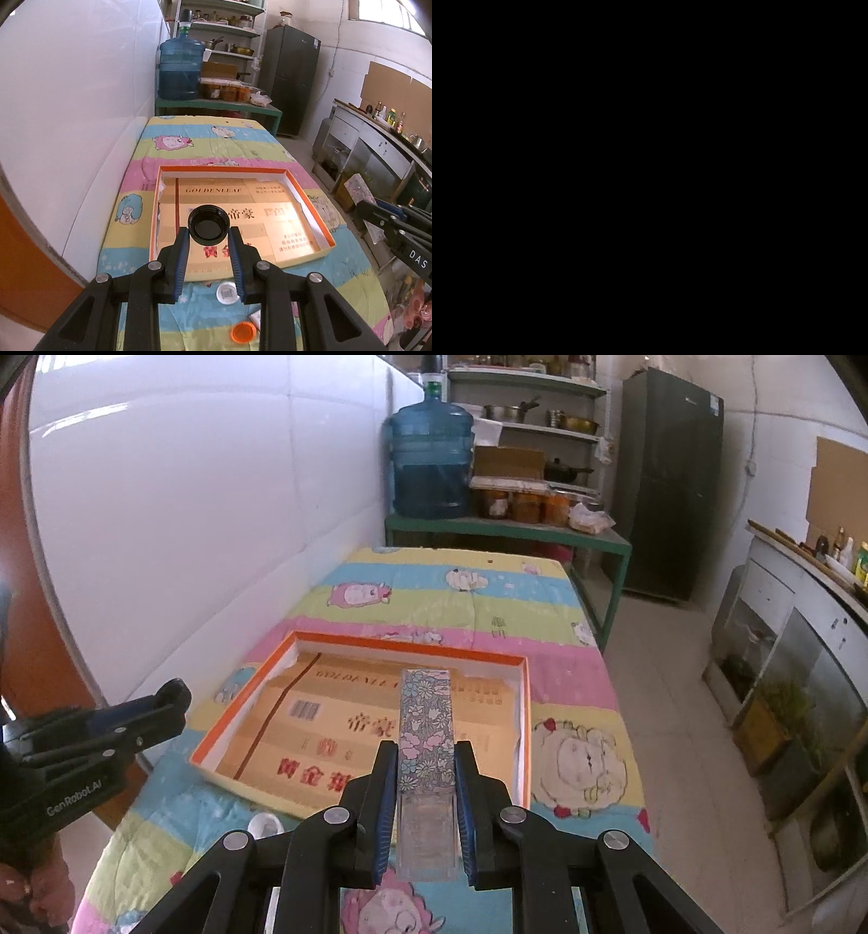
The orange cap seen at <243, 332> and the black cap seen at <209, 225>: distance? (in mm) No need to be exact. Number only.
159
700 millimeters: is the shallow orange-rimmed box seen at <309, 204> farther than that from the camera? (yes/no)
No.
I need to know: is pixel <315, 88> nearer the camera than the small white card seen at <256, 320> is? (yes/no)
No.
